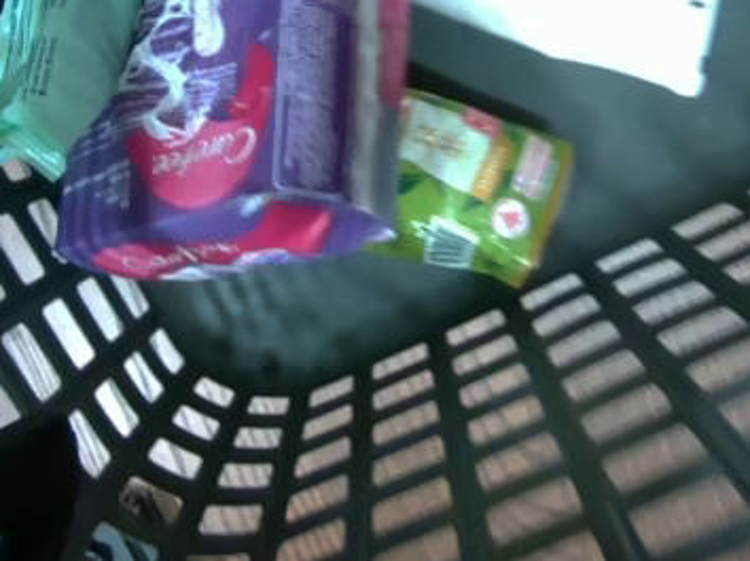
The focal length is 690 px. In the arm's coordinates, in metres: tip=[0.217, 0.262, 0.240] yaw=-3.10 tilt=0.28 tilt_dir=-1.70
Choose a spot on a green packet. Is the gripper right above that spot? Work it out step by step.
Green packet: at (488, 170)
Going straight down, the gripper lands at: (402, 212)
Offset right in the image ≈ 0.033 m
Offset up in the image ≈ 0.018 m
Image right, in the arm's axes = (cos(yaw), sin(yaw)) = (cos(-3.10), sin(-3.10)) = (-0.999, -0.042)
Image up, in the arm's axes = (-sin(yaw), cos(yaw)) = (0.042, -0.999)
Move = offset right * image right + offset up * image up = 0.033 * (-0.999, -0.042) + 0.018 * (0.042, -0.999) = (-0.032, -0.019) m
New position = tip + move = (0.217, 0.262) + (-0.032, -0.019) = (0.185, 0.243) m
Length of the move = sqrt((-0.032)^2 + (-0.019)^2) = 0.037 m
Lined up (within 0.02 m)? 0.037 >= 0.02, so no
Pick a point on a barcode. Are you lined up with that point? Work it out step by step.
Barcode: at (450, 244)
Going straight down, the gripper lands at: (402, 212)
Offset right in the image ≈ 0.019 m
Offset up in the image ≈ -0.013 m
Image right, in the arm's axes = (cos(yaw), sin(yaw)) = (cos(-3.10), sin(-3.10)) = (-0.999, -0.042)
Image up, in the arm's axes = (-sin(yaw), cos(yaw)) = (0.042, -0.999)
Move = offset right * image right + offset up * image up = 0.019 * (-0.999, -0.042) + (-0.013) * (0.042, -0.999) = (-0.020, 0.012) m
New position = tip + move = (0.217, 0.262) + (-0.020, 0.012) = (0.197, 0.274) m
Length of the move = sqrt((-0.020)^2 + 0.012^2) = 0.023 m
Lined up (within 0.02 m)? 0.023 >= 0.02, so no
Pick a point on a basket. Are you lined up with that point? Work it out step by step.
Basket: at (539, 437)
Going straight down, the gripper lands at: (402, 212)
Offset right in the image ≈ 0.045 m
Offset up in the image ≈ -0.064 m
Image right, in the arm's axes = (cos(yaw), sin(yaw)) = (cos(-3.10), sin(-3.10)) = (-0.999, -0.042)
Image up, in the arm's axes = (-sin(yaw), cos(yaw)) = (0.042, -0.999)
Move = offset right * image right + offset up * image up = 0.045 * (-0.999, -0.042) + (-0.064) * (0.042, -0.999) = (-0.048, 0.062) m
New position = tip + move = (0.217, 0.262) + (-0.048, 0.062) = (0.169, 0.324) m
Length of the move = sqrt((-0.048)^2 + 0.062^2) = 0.078 m
Lined up (within 0.02 m)? 0.078 >= 0.02, so no
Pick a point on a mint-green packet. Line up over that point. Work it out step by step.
Mint-green packet: at (54, 60)
Going straight down, the gripper lands at: (402, 212)
Offset right in the image ≈ -0.100 m
Offset up in the image ≈ 0.056 m
Image right, in the arm's axes = (cos(yaw), sin(yaw)) = (cos(-3.10), sin(-3.10)) = (-0.999, -0.042)
Image up, in the arm's axes = (-sin(yaw), cos(yaw)) = (0.042, -0.999)
Move = offset right * image right + offset up * image up = -0.100 * (-0.999, -0.042) + 0.056 * (0.042, -0.999) = (0.102, -0.052) m
New position = tip + move = (0.217, 0.262) + (0.102, -0.052) = (0.319, 0.210) m
Length of the move = sqrt(0.102^2 + (-0.052)^2) = 0.114 m
Lined up to begin with (within 0.02 m)? 0.114 >= 0.02, so no
